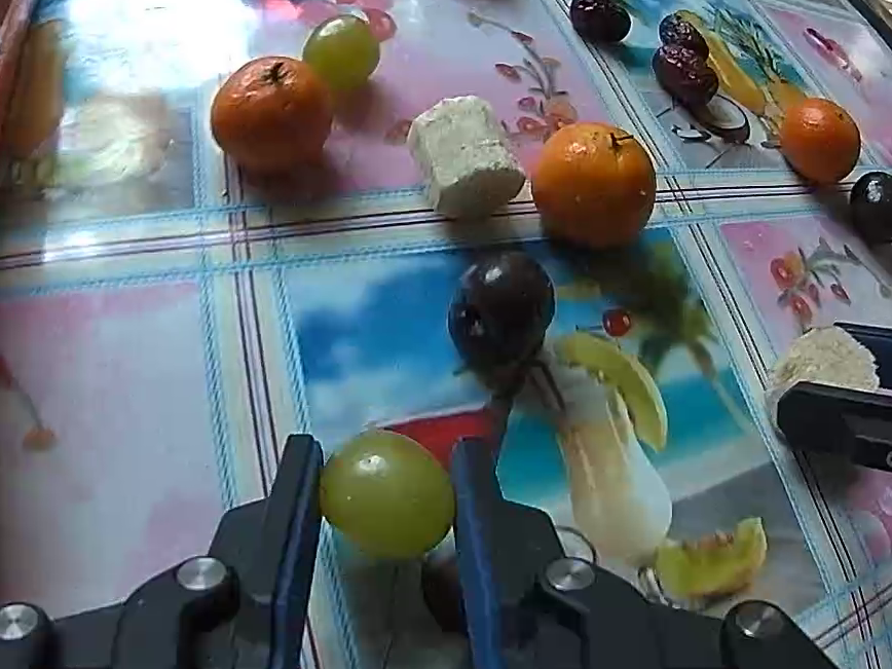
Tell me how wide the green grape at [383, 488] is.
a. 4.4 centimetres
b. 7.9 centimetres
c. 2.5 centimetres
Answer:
c.
